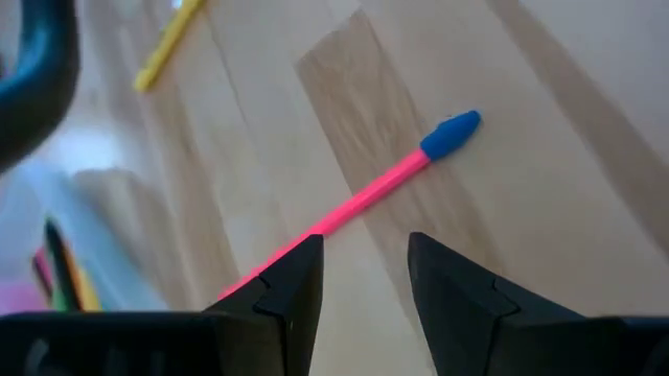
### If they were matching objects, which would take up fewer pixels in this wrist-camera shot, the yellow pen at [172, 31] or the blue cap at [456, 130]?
the yellow pen

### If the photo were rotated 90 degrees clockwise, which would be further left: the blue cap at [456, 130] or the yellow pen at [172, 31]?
the blue cap

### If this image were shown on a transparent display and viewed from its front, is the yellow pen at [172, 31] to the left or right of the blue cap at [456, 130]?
left

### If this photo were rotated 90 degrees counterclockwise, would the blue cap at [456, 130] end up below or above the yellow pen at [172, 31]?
above

